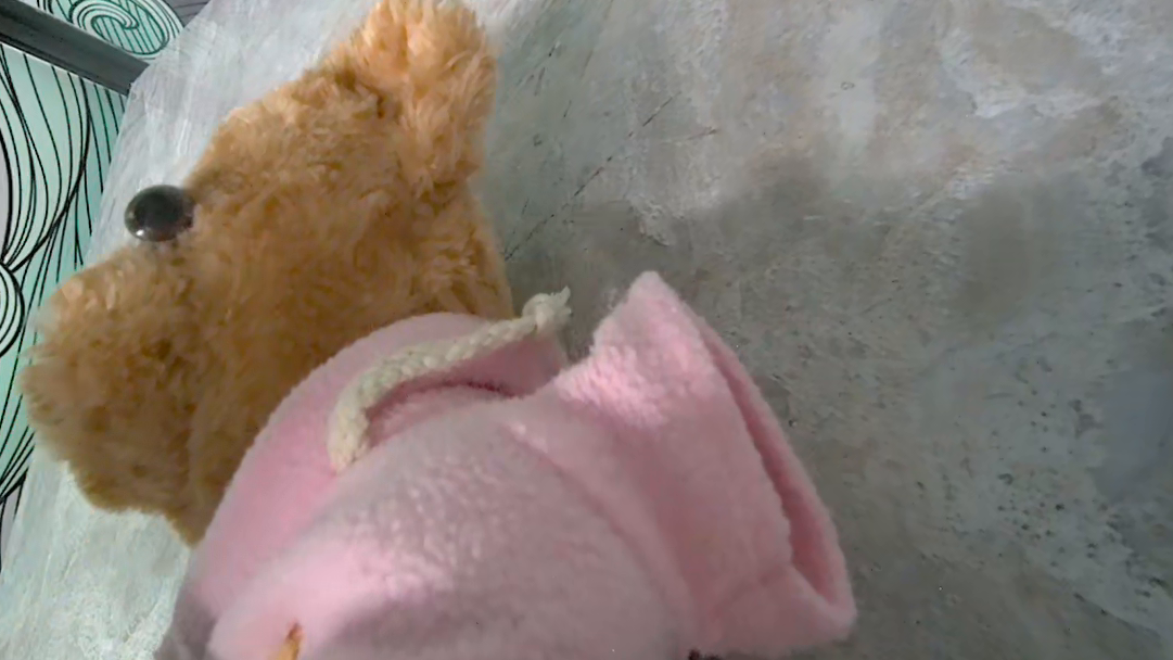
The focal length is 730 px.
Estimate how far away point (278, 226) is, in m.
0.166
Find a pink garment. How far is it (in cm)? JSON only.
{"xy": [565, 525], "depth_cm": 8.6}
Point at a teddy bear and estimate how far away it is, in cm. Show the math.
Location: (320, 231)
Endpoints: (53, 454), (486, 128)
Span in pixels = √((486 - 53)² + (454 - 128)²) = 542 px
Physical span ≈ 11.8 cm
Distance from the camera = focal length × physical span / span in pixels = 730 × 11.8 / 542 = 15.9 cm
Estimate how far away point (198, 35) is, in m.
0.594
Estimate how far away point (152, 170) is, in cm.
58.9
